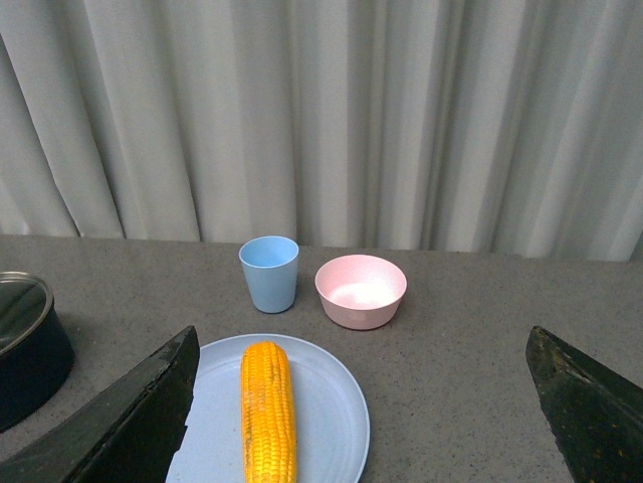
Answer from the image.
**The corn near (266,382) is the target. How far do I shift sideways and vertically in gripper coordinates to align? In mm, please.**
left 59, down 223

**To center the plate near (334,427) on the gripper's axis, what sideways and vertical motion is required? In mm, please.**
right 3, down 267

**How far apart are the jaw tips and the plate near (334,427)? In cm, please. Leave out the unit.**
31.4

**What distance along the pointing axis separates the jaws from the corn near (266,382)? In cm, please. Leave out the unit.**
17.9

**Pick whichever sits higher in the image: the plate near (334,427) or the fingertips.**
the fingertips

